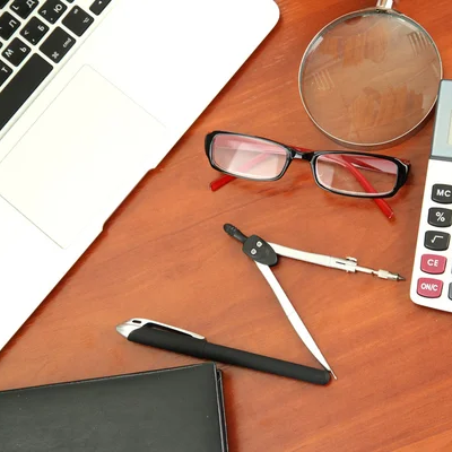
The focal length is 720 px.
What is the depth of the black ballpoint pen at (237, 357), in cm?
61.9
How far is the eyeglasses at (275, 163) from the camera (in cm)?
63.7
